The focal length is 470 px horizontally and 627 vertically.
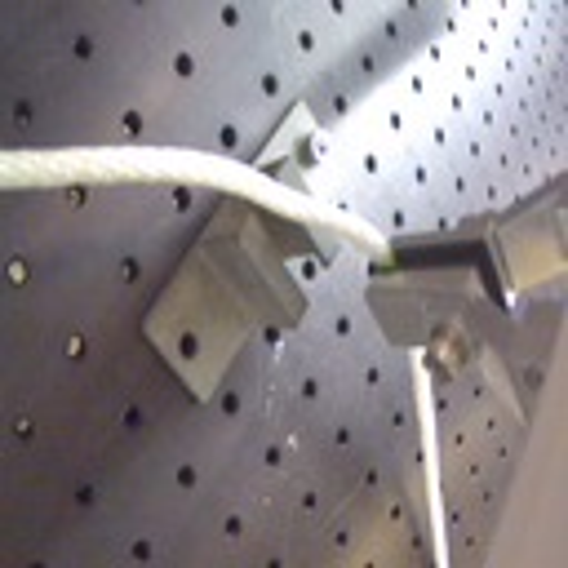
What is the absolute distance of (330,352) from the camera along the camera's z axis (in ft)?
0.612

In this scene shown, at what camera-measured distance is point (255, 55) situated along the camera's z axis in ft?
0.539

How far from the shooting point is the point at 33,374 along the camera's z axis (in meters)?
0.122

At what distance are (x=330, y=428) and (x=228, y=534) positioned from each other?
0.053 m

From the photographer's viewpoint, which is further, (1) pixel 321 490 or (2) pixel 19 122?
(1) pixel 321 490

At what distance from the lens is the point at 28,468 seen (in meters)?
0.120

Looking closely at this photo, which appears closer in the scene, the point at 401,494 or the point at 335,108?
the point at 335,108

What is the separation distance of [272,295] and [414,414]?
0.114 meters

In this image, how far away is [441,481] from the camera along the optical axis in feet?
0.768

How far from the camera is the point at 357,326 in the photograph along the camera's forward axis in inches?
7.67

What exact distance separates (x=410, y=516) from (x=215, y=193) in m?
0.154

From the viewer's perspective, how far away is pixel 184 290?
0.146 m

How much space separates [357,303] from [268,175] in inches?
2.75

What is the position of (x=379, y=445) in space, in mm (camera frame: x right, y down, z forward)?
(41, 54, 204)

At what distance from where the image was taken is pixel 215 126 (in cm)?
15.6

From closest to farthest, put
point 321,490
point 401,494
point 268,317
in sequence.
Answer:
point 268,317
point 321,490
point 401,494

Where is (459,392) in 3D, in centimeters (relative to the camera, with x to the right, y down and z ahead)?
(9.3, 4.3, 24.1)

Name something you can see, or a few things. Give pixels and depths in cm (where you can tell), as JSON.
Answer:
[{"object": "fixture", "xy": [232, 299], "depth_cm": 15.6}, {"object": "cable", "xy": [179, 179]}]
